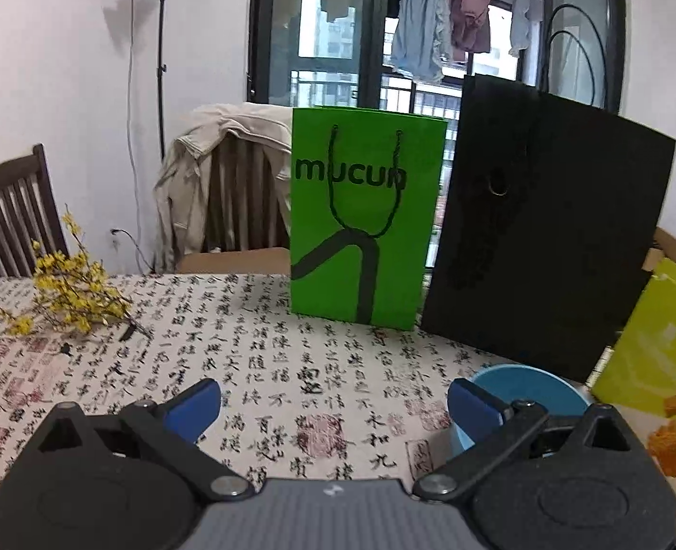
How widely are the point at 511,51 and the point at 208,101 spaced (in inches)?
92.91

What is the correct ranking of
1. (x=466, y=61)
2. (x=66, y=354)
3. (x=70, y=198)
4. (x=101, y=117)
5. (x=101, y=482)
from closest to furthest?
(x=101, y=482) < (x=66, y=354) < (x=70, y=198) < (x=101, y=117) < (x=466, y=61)

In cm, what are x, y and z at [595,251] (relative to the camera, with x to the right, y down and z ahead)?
(29.5, -3.2, 33.2)

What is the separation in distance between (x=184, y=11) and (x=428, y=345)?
177.6cm

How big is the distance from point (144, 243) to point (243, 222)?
34.33 inches

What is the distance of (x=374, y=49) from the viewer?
161.1 cm

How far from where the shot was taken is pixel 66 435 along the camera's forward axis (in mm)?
70

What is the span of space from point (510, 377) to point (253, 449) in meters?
0.266

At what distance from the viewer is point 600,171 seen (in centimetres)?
29.8

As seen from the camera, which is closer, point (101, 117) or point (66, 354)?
point (66, 354)

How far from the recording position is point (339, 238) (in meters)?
0.446

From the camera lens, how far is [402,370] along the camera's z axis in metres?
0.420

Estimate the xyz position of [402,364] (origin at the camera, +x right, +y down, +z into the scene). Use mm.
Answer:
(80, 111, 429)

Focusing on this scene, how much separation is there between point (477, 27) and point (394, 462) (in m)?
3.361

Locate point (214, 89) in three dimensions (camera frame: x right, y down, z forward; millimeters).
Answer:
(-604, -926, 1525)

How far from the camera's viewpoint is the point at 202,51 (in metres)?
1.392

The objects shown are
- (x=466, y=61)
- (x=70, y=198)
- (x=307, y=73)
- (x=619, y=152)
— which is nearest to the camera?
(x=619, y=152)

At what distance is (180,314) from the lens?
49.1cm

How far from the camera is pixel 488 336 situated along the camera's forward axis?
17.51 inches

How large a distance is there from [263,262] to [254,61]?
1.197 m

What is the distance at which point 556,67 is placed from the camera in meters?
1.667

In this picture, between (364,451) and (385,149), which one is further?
(385,149)
